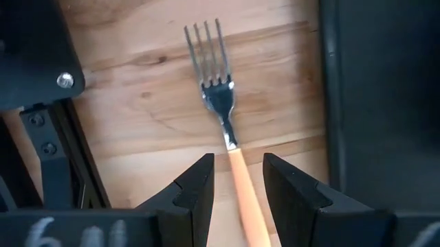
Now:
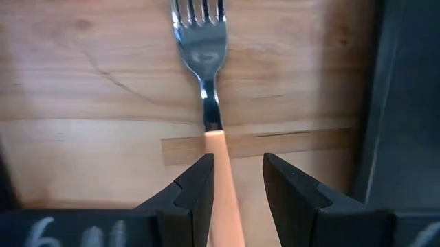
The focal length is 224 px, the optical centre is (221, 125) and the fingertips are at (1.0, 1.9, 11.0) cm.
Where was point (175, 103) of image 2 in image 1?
[206, 134]
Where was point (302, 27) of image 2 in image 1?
[282, 75]
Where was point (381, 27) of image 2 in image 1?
[325, 65]
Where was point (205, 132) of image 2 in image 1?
[228, 150]
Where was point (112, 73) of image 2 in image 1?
[164, 120]
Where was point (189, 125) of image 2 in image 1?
[216, 147]
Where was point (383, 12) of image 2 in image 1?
[325, 56]
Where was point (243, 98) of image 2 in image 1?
[250, 124]
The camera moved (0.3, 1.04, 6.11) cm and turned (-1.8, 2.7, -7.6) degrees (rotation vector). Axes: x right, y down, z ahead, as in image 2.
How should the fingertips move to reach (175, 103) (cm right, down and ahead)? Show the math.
Same point in image 1: (206, 134)
Lens distortion: small
Without the rotation = (206, 134) rotated by (1.8, -2.7, 7.6) degrees = (195, 124)
Parallax in y = 124 - 103 = 21 px
Pixels from centre = 124 - 125 = -1 px
Depth = (focal length × move down - pixels from centre × move ahead) / parallax = (224 × 1.04 - (-1) × 6.11) / 21 = (232.96 - (-6.11)) / 21 = 239.07 / 21 = 11.4 cm
Right of the camera = (x - centre x) × depth / focal length = (175 - 221) × 11.4 / 224 = -2.3 cm
Down from the camera = (y - centre y) × depth / focal length = (103 - 125) × 11.4 / 224 = -1.1 cm
Offset = (right, down, depth) - fingertips = (-2.3, -1.1, 11.4) - (1.0, 1.9, 11.0) = (-3.3, -3.0, 0.4) cm
If I closed now, would that point be between the fingertips? no
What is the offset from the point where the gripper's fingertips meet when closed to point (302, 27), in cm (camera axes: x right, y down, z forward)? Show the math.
Same point in image 1: (282, 75)
Lens distortion: small
Without the rotation = (282, 75) rotated by (1.8, -2.7, 7.6) degrees = (278, 76)
Parallax in y = 76 - 27 = 49 px
Pixels from centre = 76 - 125 = -49 px
Depth = (focal length × move down - pixels from centre × move ahead) / parallax = (224 × 1.04 - (-49) × 6.11) / 49 = (232.96 - (-299.39)) / 49 = 532.35 / 49 = 10.9 cm
Right of the camera = (x - centre x) × depth / focal length = (302 - 221) × 10.9 / 224 = 3.9 cm
Down from the camera = (y - centre y) × depth / focal length = (27 - 125) × 10.9 / 224 = -4.8 cm
Offset = (right, down, depth) - fingertips = (3.9, -4.8, 10.9) - (1.0, 1.9, 11.0) = (2.9, -6.7, -0.1) cm
If I closed now, would that point be between the fingertips? no
